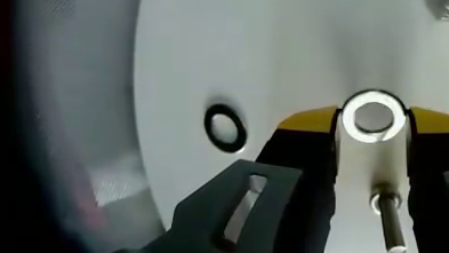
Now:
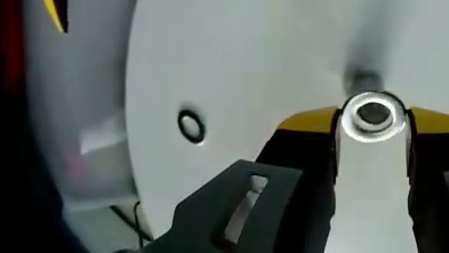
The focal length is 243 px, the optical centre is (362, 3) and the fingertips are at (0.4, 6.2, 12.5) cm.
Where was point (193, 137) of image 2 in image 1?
[229, 143]
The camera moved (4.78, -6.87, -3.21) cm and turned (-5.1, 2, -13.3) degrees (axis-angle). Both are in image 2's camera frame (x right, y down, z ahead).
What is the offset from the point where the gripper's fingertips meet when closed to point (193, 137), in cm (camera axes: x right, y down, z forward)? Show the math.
Same point in image 1: (229, 143)
Lens distortion: too large to triangulate
Depth by eye ~ 16.4 cm
Right of the camera ~ -16.2 cm
Down from the camera ~ 12.8 cm
Offset = (right, down, depth) - fingertips = (-16.2, 12.8, 16.4) - (0.4, 6.2, 12.5) = (-16.6, 6.6, 3.9) cm
Between the fingers? no
